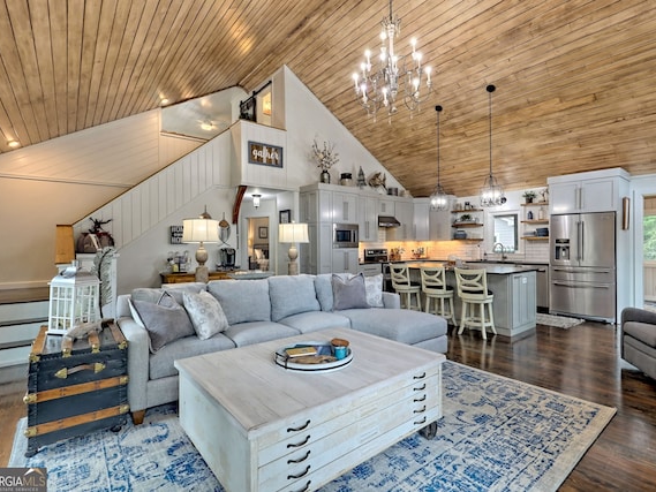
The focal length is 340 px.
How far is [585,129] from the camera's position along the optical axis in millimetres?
5190

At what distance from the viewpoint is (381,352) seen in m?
2.56

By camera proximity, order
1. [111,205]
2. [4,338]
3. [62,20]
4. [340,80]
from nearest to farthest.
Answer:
[62,20], [4,338], [111,205], [340,80]

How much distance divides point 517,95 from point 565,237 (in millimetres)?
2860

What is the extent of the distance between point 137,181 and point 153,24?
4.04 meters

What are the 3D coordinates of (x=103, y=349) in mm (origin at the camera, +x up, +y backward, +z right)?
(-736, -2517, -1588)

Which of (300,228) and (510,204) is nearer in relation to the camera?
(300,228)

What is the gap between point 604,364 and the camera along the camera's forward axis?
12.2 feet

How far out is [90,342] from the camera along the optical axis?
8.38ft

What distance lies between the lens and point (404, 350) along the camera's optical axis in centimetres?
257

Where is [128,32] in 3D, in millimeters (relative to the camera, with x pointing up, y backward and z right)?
(2200, -3649, -2049)

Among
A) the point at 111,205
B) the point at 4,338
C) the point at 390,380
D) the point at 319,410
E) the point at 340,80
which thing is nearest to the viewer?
the point at 319,410

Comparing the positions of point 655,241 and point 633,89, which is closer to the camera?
point 633,89

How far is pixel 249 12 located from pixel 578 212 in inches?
248

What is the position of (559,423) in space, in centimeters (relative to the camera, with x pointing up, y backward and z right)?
(-132, -249, 173)

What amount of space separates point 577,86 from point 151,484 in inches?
246

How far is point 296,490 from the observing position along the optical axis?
1.68 metres

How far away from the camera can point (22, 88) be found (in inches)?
154

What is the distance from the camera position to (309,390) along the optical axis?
1.94 metres

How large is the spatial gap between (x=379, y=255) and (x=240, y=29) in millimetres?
5087

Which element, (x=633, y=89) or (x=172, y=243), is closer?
(x=633, y=89)

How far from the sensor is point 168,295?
3183 mm

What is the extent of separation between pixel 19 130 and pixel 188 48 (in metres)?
2.80
